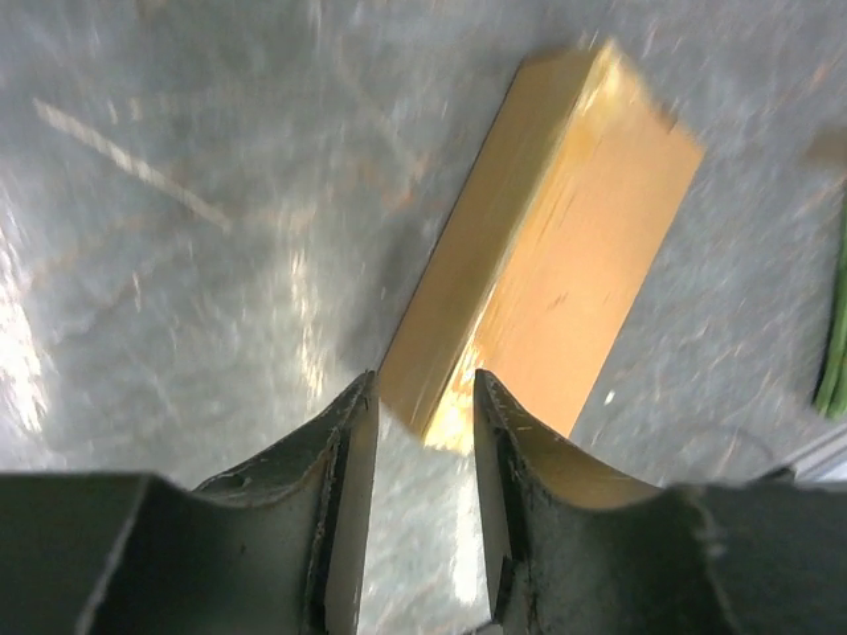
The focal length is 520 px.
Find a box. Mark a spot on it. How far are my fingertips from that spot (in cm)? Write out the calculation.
Where the fingertips would meet: at (423, 386), depth ≈ 14.9 cm
Box: at (580, 177), depth ≈ 22.3 cm
Ahead = object depth - fingertip depth = 22.3 - 14.9 = 7.4 cm
Right of the fingertips ≈ 6.6 cm
Down from the fingertips ≈ -8.0 cm
Straight-line distance = √(ahead² + right² + down²) = √(7.4² + 6.6² + (-8.0)²) = 12.7 cm
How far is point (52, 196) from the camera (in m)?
0.17
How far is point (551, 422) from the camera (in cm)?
25.6
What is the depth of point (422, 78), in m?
0.23
